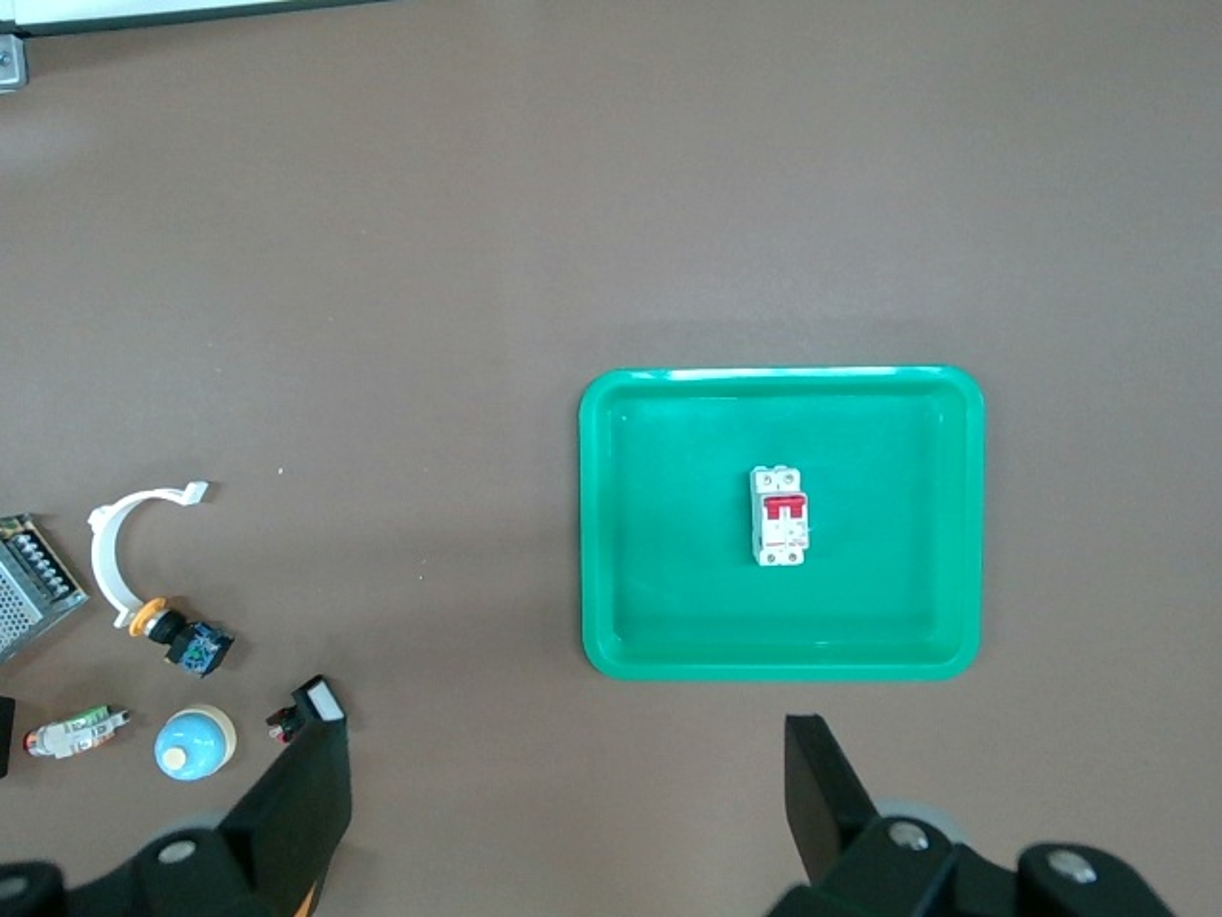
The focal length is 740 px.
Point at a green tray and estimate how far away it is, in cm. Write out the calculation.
Location: (884, 440)
Opposite edges: (581, 523), (982, 523)
Apparent span = 982 - 581 = 401 px
Physical span ~ 33.3 cm
Depth = focal length * physical span / apparent span = 740 * 33.3 / 401 = 61.5 cm
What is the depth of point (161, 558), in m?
0.67
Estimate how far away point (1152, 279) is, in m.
0.61
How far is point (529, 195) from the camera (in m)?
0.63
